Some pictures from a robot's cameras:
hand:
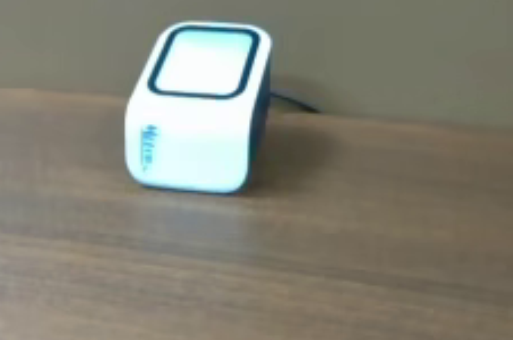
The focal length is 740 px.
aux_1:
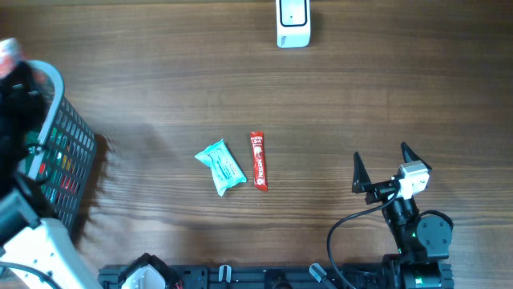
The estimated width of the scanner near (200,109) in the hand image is 95 mm.
